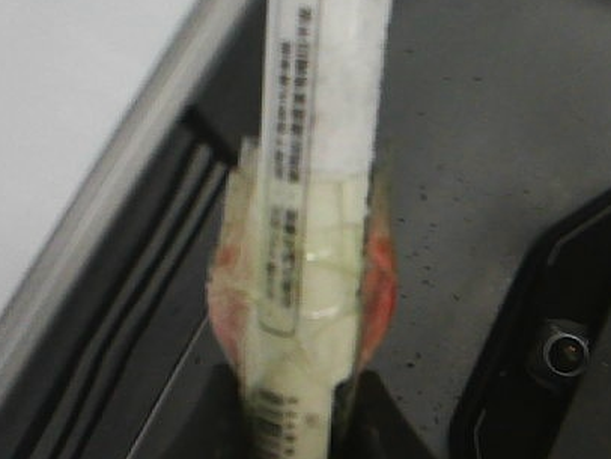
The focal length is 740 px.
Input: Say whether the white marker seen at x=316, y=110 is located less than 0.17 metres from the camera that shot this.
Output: Yes.
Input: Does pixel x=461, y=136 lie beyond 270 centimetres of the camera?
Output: No.
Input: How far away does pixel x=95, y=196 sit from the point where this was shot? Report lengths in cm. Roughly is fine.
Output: 27 centimetres or so.
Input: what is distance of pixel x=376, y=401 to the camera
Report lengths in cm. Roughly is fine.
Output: Around 10 centimetres.
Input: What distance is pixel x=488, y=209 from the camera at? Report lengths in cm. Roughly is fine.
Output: 108 centimetres, roughly.
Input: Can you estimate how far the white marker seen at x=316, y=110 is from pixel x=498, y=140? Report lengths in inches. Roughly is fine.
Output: That's roughly 42 inches.
